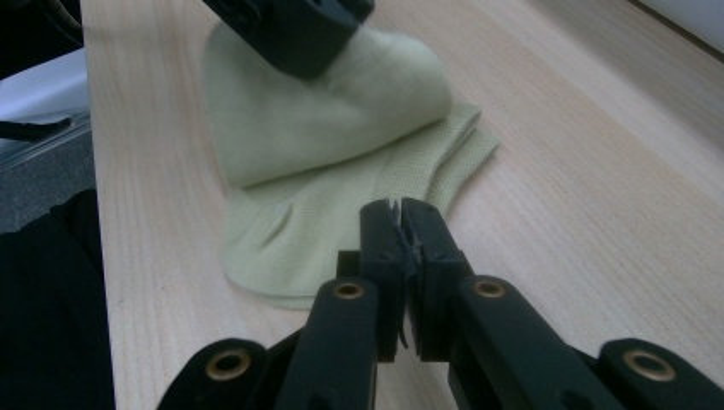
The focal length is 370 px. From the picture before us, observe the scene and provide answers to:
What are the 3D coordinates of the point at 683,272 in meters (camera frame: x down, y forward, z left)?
(0.020, 0.107, -0.093)

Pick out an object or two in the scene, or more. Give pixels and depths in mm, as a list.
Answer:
- cloth (342,94): 121 mm

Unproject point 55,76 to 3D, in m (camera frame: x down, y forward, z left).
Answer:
(-0.411, 1.176, 0.976)

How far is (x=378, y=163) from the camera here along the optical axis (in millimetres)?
138

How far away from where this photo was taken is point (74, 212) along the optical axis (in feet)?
0.931

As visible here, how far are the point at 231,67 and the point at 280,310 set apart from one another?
83 mm

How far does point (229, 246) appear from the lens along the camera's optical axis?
0.442 ft

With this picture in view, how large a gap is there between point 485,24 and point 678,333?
0.457ft

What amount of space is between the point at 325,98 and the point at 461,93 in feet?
0.202

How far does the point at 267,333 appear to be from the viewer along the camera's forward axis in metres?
0.116

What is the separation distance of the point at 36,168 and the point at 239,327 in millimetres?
1287

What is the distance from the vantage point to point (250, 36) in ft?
0.305

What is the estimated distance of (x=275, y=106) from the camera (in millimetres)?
128

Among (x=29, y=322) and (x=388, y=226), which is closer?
(x=388, y=226)

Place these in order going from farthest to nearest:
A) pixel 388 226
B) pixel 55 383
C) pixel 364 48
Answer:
pixel 55 383, pixel 364 48, pixel 388 226

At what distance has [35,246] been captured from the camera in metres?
0.260

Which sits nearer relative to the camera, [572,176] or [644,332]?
[644,332]

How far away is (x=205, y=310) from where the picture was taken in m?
0.125
